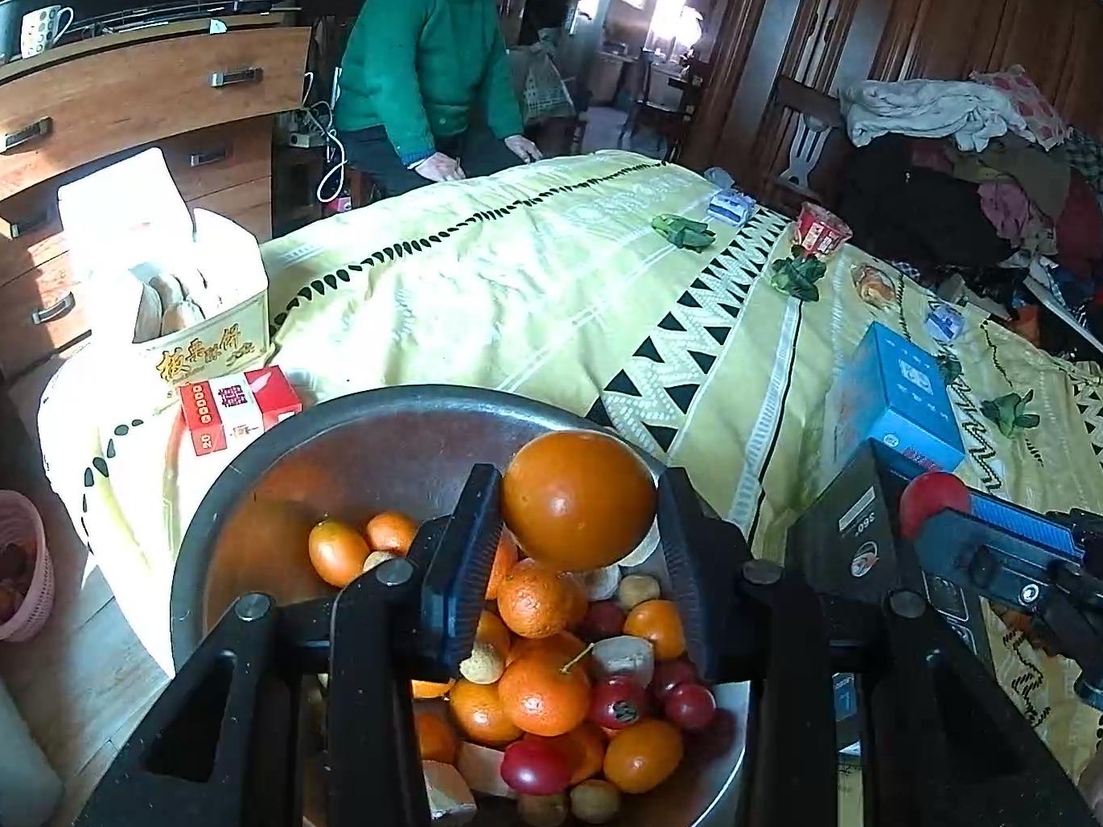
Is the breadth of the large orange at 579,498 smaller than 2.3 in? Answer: Yes.
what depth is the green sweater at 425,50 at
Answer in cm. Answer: In camera coordinates, the green sweater at 425,50 has a depth of 97.4 cm.
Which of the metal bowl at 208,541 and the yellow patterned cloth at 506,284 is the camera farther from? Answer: Depth comparison of the metal bowl at 208,541 and the yellow patterned cloth at 506,284: the farther is the yellow patterned cloth.
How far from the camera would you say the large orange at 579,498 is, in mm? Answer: The large orange at 579,498 lies at roughly 102 mm from the camera.
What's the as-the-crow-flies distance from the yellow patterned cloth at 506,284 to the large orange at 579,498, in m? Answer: distance from the yellow patterned cloth at 506,284 to the large orange at 579,498 is roughly 0.488 m
